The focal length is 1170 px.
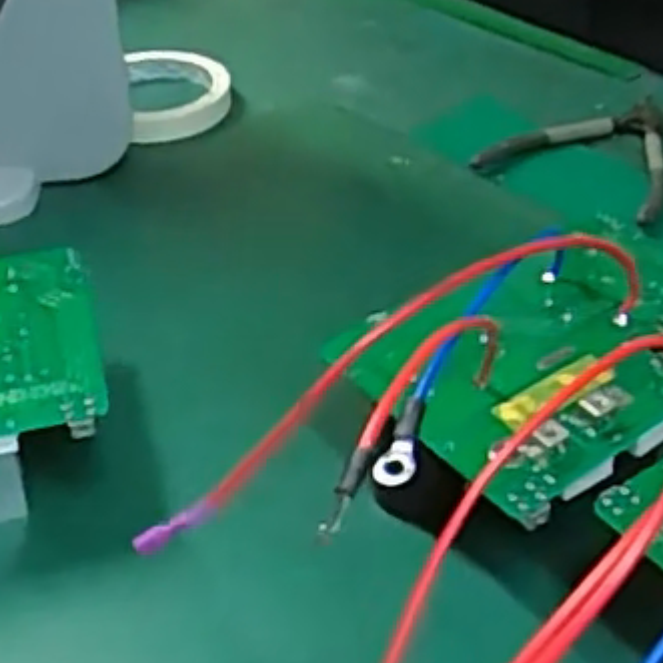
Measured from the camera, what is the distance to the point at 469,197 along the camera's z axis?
0.634 metres

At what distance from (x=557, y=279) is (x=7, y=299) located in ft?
0.736

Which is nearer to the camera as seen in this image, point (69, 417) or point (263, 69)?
point (69, 417)

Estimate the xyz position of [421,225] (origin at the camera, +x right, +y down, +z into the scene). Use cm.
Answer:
(4.9, -5.7, 62.9)

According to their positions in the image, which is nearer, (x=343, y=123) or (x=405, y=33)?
(x=343, y=123)

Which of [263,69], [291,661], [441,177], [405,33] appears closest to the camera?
[291,661]

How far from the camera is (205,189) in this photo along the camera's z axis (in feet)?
2.176

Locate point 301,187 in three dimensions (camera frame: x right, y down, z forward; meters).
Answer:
(-0.017, -0.081, 0.657)

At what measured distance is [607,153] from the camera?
0.678m

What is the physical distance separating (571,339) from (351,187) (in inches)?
9.08

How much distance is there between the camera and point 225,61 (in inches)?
29.66

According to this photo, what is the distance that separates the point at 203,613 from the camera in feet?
1.382

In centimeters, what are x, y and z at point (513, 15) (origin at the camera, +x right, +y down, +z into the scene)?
(13.0, -22.6, 81.8)

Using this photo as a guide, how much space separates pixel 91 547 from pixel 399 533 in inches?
4.55

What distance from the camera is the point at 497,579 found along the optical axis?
1.445ft

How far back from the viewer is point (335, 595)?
1.409 feet

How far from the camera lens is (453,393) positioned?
0.424m

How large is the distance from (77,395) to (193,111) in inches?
12.17

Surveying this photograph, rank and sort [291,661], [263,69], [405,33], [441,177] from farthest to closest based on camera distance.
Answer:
[405,33]
[263,69]
[441,177]
[291,661]

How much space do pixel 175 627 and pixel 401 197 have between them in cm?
30.3

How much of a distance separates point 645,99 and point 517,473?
0.406 meters

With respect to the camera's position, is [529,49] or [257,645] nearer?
[257,645]

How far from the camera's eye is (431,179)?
2.140 ft
